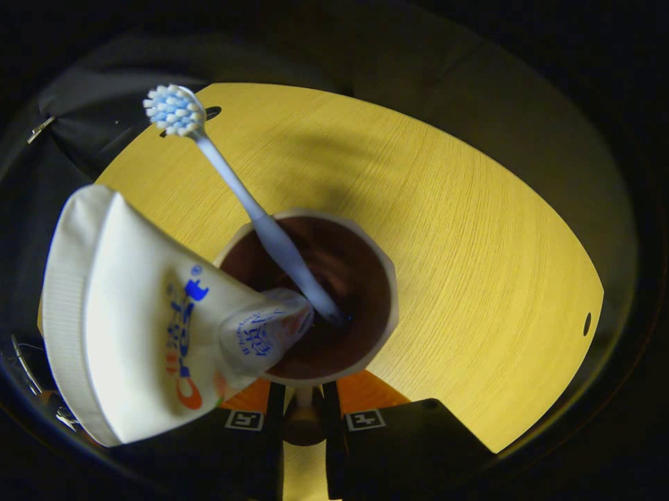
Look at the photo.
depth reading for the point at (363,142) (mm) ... 251
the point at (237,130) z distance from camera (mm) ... 254
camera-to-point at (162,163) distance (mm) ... 233
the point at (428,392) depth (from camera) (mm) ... 166
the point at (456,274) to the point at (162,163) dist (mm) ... 410
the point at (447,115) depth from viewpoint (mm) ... 229
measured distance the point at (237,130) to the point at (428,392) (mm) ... 430
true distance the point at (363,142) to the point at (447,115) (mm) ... 141
